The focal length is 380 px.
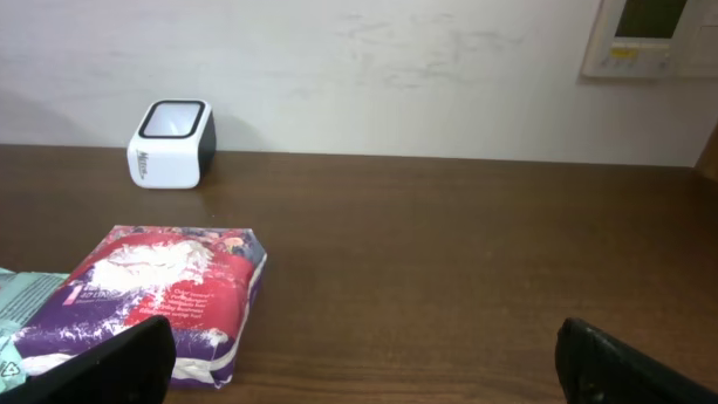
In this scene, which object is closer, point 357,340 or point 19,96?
point 357,340

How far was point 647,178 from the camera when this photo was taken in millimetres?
593

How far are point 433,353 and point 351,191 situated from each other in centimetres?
27.0

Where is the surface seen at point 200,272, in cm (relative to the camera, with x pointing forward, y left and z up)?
(27.2, 11.3, -5.0)

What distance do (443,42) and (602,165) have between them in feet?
1.124

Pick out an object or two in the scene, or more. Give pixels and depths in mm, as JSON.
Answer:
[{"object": "scanner", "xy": [171, 142], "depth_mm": 486}]

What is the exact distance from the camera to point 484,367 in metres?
0.284

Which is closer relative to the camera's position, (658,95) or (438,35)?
(438,35)

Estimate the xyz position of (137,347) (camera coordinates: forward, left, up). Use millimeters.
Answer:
(81, 47, -31)

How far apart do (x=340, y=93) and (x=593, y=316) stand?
1.433 feet

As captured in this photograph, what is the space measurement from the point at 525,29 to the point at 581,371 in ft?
1.859

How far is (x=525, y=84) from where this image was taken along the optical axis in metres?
0.575

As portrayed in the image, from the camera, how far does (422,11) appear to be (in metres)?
0.526

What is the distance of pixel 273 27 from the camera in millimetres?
538

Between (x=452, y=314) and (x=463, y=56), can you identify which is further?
(x=463, y=56)

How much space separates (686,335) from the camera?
0.317 metres

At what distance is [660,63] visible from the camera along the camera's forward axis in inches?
22.00

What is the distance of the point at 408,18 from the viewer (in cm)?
53.0
